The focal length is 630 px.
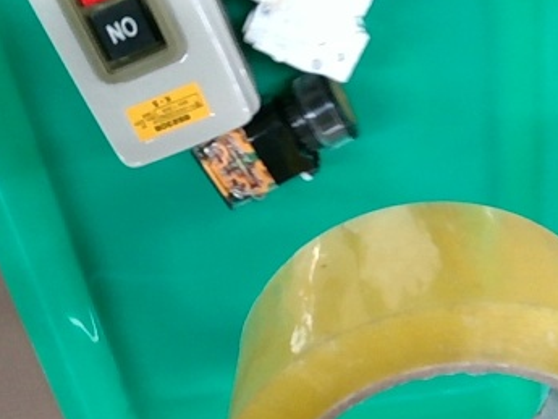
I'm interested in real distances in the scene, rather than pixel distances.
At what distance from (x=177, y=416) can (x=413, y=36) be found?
249mm

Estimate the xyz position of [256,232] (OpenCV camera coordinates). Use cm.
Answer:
(-1.1, 1.1, 31.4)

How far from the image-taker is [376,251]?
0.469 feet

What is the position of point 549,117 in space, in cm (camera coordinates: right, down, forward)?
(11.4, -3.9, 26.1)

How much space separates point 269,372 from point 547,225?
199 millimetres

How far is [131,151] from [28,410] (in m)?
0.20

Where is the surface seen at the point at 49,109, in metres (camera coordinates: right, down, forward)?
(-0.103, -0.045, 0.286)

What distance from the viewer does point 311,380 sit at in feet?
0.41

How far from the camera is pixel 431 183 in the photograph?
302mm

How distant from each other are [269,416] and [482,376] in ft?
0.86

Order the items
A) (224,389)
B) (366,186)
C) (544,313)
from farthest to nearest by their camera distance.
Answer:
(224,389) → (366,186) → (544,313)

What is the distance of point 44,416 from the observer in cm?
36.8

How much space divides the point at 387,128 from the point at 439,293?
0.18 meters

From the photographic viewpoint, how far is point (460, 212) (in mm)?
153

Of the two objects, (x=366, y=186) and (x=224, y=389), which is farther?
(x=224, y=389)

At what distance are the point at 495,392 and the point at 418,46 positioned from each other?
0.20 meters

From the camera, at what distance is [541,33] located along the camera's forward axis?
24.9 cm

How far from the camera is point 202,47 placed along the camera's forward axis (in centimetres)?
22.8

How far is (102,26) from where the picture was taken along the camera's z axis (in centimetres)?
22.2

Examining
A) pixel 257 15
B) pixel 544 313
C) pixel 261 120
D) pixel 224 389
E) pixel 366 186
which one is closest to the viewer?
pixel 544 313

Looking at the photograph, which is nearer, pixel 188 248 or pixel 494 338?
pixel 494 338

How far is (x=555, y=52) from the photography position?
24.9cm

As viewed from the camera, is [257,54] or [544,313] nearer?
[544,313]
